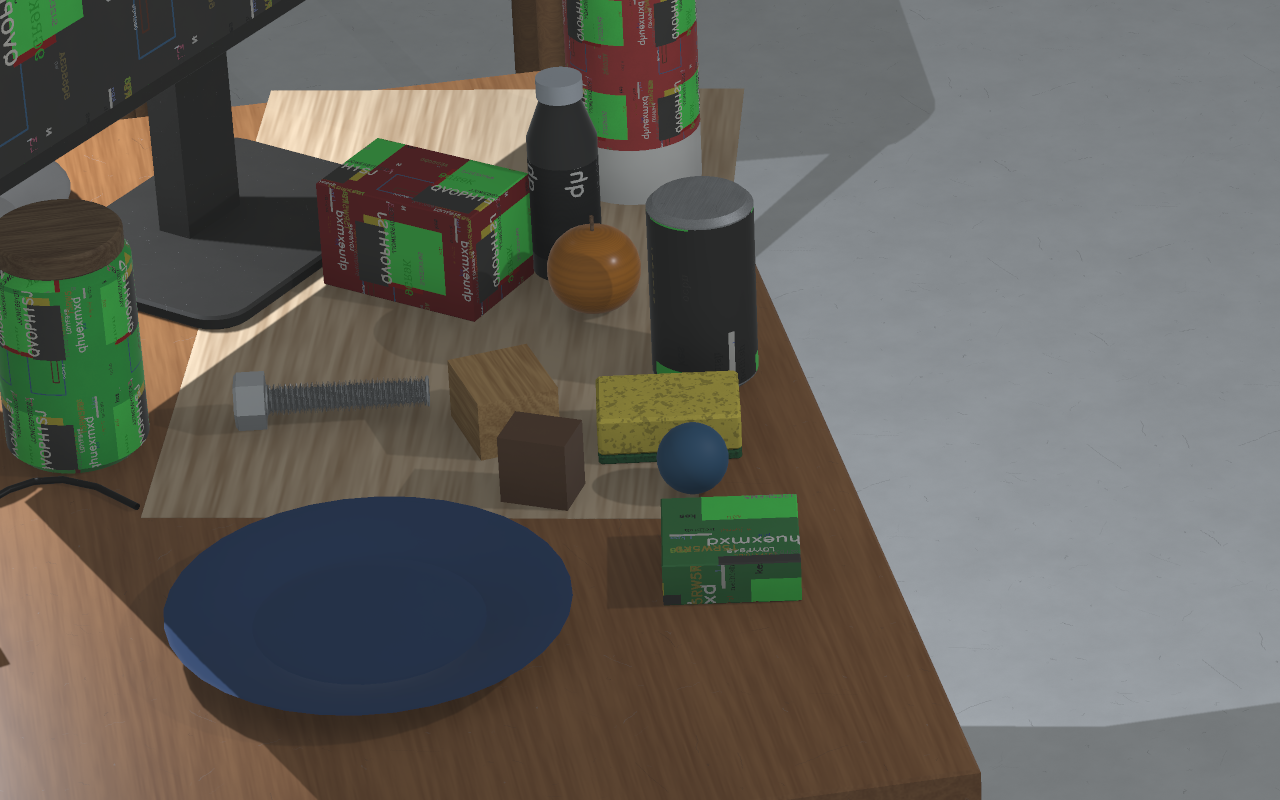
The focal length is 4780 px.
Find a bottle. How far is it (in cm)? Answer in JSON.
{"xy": [560, 162], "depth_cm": 303.7}
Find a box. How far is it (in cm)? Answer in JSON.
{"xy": [425, 229], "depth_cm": 302.4}
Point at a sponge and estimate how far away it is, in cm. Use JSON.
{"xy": [661, 409], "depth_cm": 287.2}
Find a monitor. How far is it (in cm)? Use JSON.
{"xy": [206, 182], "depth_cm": 313.2}
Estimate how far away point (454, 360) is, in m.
2.916
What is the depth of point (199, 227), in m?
3.138
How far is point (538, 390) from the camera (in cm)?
288.0
